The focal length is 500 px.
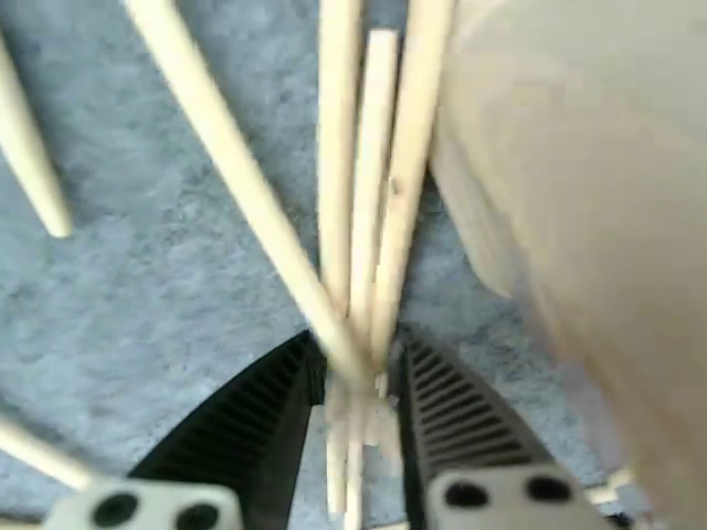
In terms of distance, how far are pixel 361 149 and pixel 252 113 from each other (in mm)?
23

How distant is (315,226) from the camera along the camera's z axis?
120 millimetres

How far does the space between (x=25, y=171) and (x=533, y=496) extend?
0.110 m

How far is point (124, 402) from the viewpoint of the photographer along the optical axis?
15.7 cm

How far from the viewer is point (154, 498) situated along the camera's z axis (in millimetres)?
74

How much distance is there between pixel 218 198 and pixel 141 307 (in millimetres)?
41

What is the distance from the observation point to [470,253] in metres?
0.123

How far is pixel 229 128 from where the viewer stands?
0.098m

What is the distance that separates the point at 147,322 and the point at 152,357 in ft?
0.047

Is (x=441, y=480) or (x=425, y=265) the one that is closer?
(x=441, y=480)

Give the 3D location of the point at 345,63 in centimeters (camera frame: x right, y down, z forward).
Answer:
(0.0, -3.6, 9.2)

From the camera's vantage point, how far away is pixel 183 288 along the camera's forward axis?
0.128m

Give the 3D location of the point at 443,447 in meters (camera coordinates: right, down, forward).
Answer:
(0.017, 0.033, 0.088)

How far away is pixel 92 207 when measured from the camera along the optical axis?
11.1 centimetres

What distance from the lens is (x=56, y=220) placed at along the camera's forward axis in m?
0.109

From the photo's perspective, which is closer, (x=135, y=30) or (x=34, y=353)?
(x=135, y=30)

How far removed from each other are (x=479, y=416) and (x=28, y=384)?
12.8 centimetres

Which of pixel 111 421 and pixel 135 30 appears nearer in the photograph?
pixel 135 30

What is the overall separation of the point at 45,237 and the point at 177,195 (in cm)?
3.3

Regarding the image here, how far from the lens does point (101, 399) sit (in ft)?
0.506

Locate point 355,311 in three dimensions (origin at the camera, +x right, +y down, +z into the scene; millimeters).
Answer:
(2, 14, 129)
